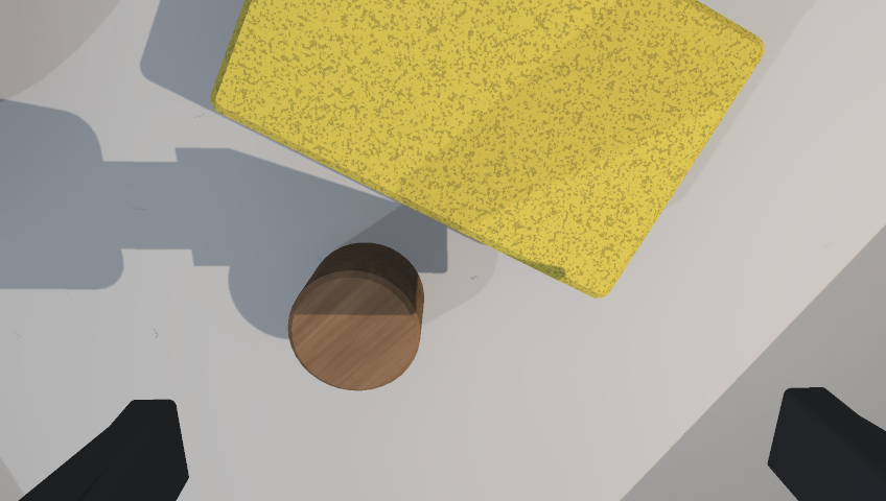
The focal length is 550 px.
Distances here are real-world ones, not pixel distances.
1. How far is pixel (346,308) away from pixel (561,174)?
0.063 meters
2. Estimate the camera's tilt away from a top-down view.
18 degrees
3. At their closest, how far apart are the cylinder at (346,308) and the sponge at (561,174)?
0.021 meters
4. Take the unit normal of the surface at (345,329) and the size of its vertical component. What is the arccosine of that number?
0 degrees
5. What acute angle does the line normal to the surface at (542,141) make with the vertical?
0 degrees
